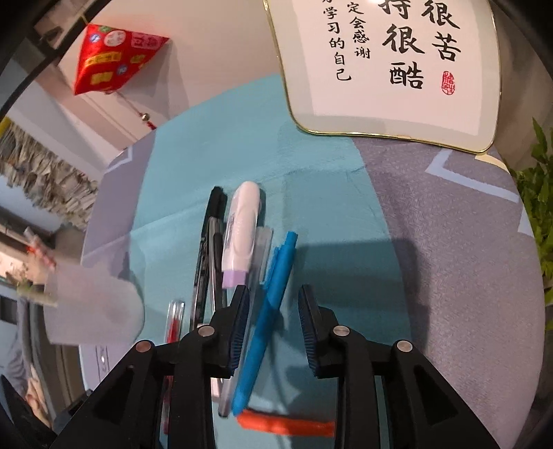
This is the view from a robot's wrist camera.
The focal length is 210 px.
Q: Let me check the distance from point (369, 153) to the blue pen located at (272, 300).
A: ~0.134 m
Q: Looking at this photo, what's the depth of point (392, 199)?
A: ~0.134 m
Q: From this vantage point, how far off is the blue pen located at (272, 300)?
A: ~0.134 m
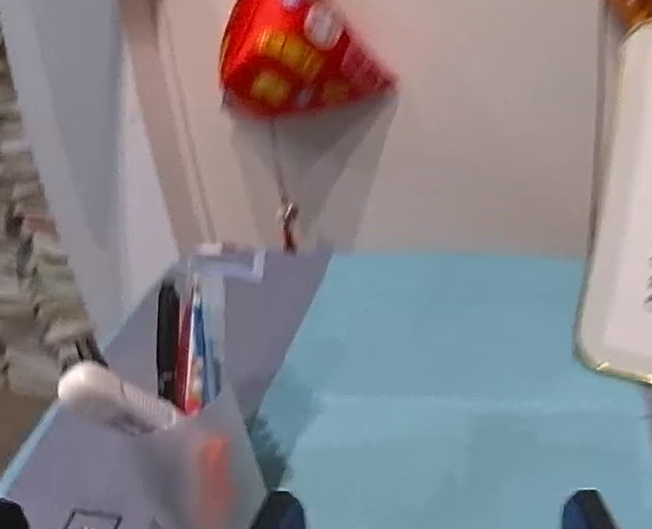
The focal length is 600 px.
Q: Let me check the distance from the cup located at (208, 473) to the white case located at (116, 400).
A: ~0.061 m
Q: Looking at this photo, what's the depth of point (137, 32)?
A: ~0.700 m
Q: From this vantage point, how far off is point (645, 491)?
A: ~0.280 m
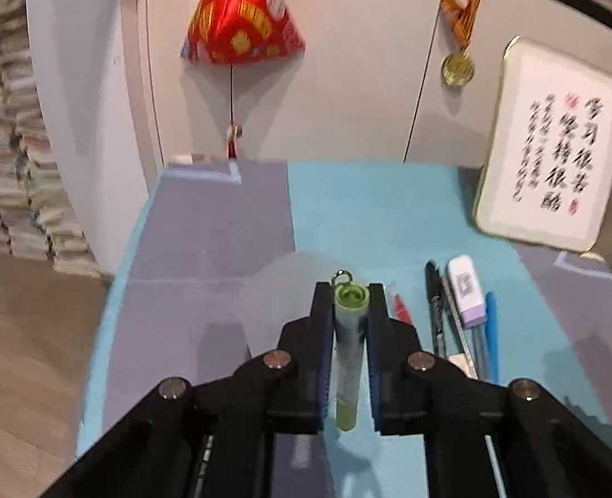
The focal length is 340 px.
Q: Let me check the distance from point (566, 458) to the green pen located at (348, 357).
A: ~0.089 m
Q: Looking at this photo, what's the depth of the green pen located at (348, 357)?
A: ~0.125 m
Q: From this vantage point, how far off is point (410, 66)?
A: ~0.536 m
